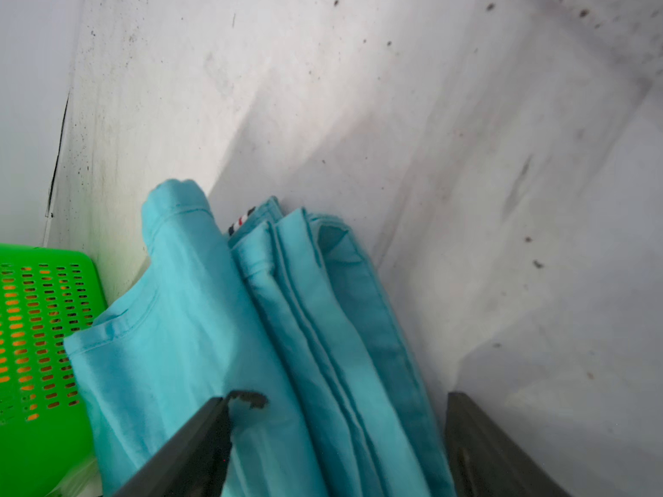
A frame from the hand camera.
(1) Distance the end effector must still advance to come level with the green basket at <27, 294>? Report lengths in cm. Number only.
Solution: 14.6
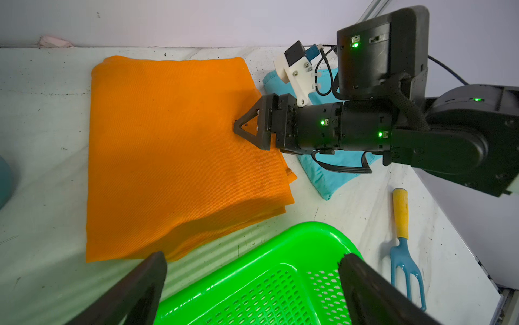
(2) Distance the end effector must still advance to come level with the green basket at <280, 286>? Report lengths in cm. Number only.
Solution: 9.2
